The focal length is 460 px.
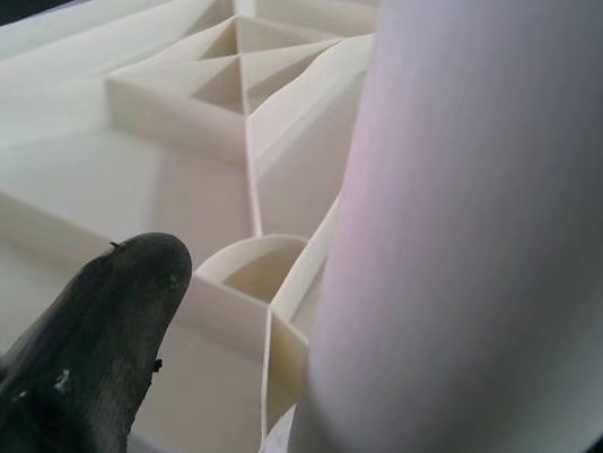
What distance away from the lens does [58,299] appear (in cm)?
7.0

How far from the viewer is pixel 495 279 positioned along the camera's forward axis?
0.154 feet

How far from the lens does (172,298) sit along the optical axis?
3.32 inches

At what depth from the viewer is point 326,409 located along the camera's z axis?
0.068 m

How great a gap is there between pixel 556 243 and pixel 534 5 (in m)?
0.021

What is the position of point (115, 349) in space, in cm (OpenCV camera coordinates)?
(-2.7, 1.8, 6.5)

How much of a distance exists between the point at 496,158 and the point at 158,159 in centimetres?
23.7

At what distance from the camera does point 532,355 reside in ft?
0.164

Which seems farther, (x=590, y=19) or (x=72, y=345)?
(x=72, y=345)

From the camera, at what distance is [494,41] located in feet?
0.129

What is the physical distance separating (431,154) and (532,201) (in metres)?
0.010

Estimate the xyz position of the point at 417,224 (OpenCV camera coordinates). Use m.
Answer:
(0.013, 0.000, 0.050)

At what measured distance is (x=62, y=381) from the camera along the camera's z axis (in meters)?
0.057

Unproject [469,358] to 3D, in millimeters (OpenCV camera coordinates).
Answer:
(19, 15, 52)

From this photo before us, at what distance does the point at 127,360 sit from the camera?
0.067 meters

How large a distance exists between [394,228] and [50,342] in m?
0.048

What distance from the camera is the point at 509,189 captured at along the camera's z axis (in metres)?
0.043
